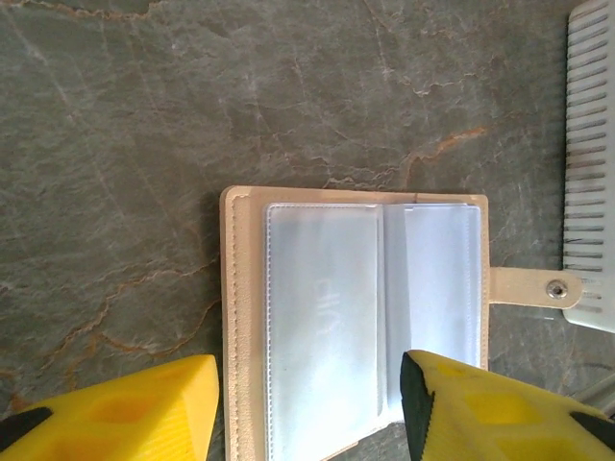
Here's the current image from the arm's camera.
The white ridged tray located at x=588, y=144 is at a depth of 276 mm.
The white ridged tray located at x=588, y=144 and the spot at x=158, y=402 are 330 mm apart.
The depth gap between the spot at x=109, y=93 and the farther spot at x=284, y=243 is 23 mm.
